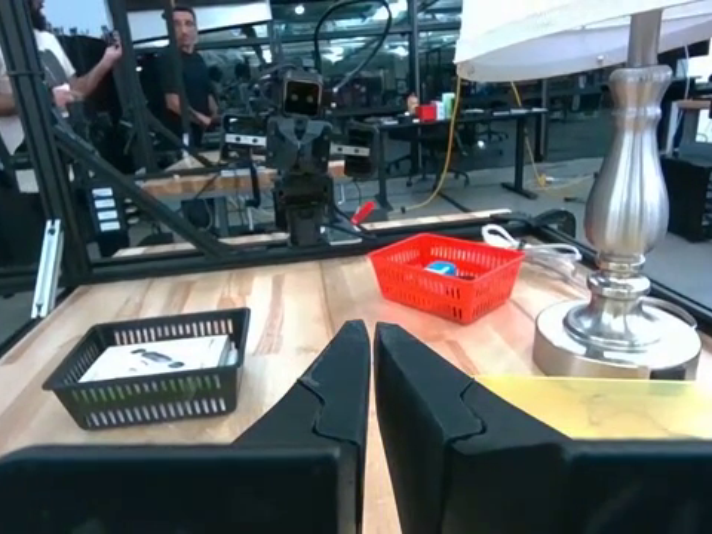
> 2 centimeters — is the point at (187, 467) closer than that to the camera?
no
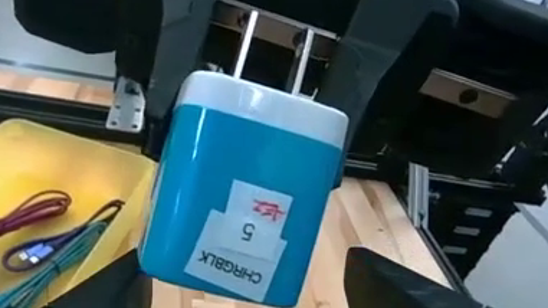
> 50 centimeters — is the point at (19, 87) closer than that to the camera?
no
